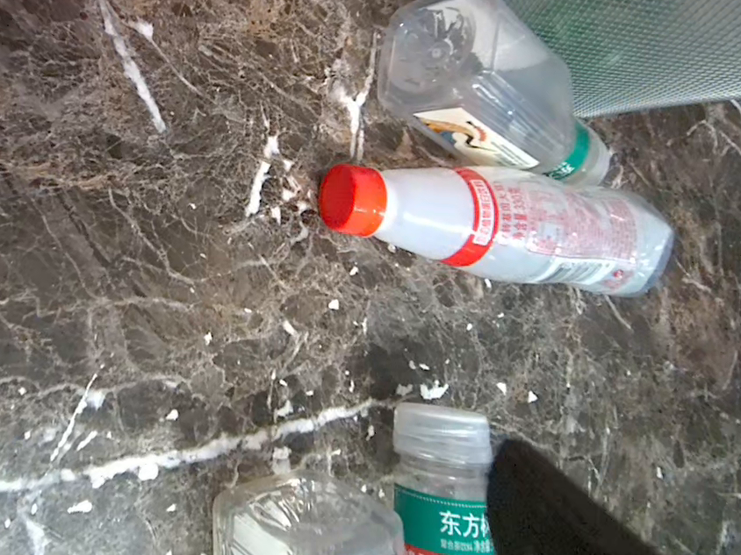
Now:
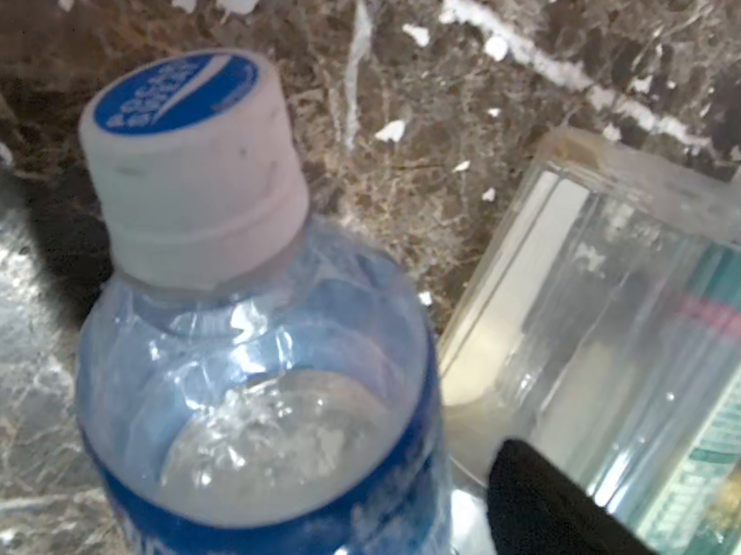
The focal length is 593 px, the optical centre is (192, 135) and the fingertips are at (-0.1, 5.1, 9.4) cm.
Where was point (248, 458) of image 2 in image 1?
out of view
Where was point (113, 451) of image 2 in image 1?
out of view
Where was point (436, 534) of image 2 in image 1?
out of view
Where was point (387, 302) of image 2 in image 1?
out of view
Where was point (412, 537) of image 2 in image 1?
out of view
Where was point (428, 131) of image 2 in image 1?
out of view
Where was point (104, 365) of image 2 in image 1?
out of view
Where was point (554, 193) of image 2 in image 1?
[251, 527]
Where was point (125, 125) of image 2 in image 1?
out of view
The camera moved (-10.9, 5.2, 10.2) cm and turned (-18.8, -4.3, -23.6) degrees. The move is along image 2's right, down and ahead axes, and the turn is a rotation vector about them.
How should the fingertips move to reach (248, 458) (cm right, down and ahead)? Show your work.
Same point in image 1: out of view, so can't triangulate
Depth by eye ≈ 8.1 cm
Right of the camera ≈ 0.8 cm
Down from the camera ≈ 4.1 cm
From the fingertips = (right, down, depth) - fingertips = (0.8, 4.1, 8.1) - (-0.1, 5.1, 9.4) = (0.9, -1.0, -1.3) cm
Between the fingers? maybe
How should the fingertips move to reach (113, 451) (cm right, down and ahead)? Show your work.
Same point in image 1: out of view, so can't triangulate
Depth by eye ≈ 8.8 cm
Right of the camera ≈ -1.2 cm
Down from the camera ≈ 4.4 cm
From the fingertips = (right, down, depth) - fingertips = (-1.2, 4.4, 8.8) - (-0.1, 5.1, 9.4) = (-1.1, -0.7, -0.6) cm
Between the fingers? yes
